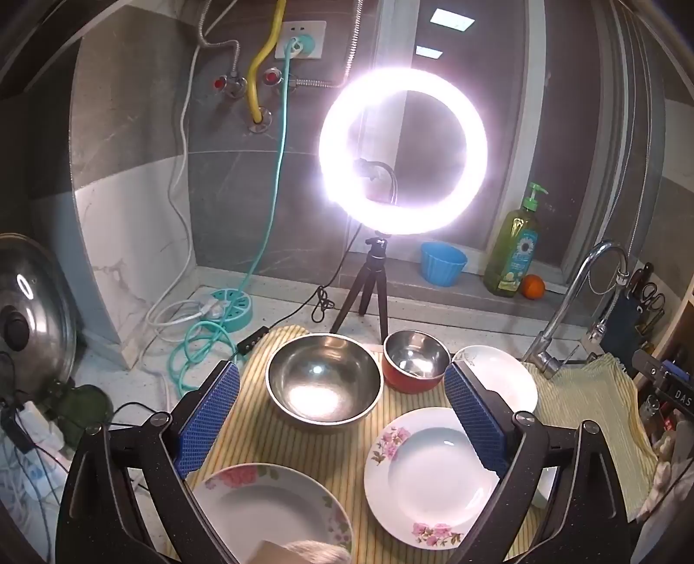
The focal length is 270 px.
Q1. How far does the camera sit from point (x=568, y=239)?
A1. 623 mm

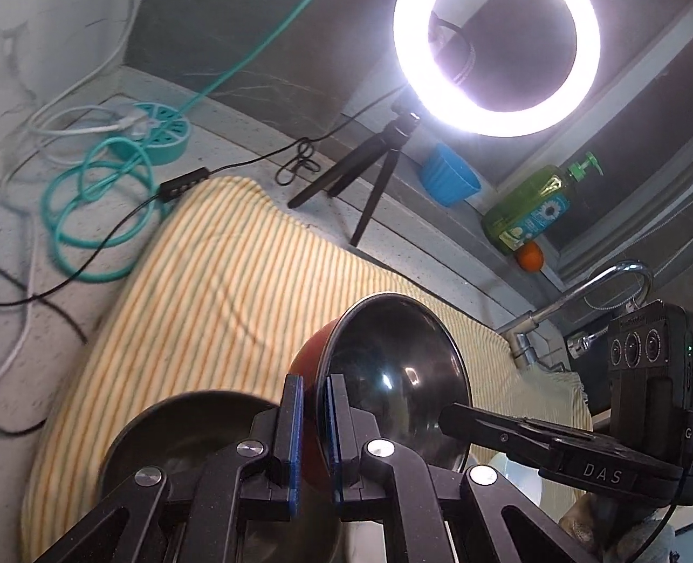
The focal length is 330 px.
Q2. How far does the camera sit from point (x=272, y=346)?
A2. 286 mm

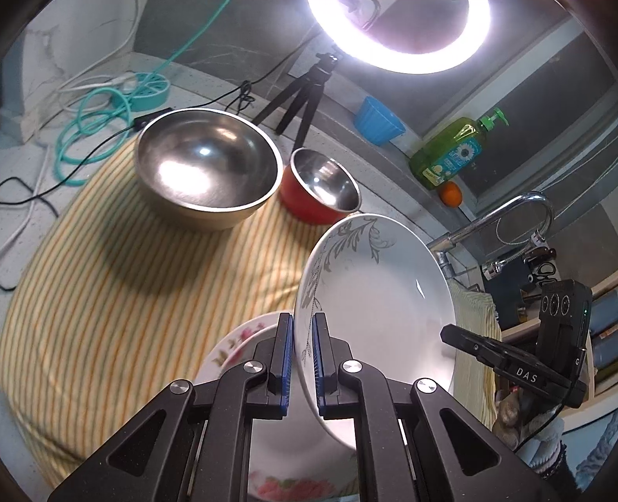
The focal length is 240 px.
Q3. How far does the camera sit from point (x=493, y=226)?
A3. 666 mm

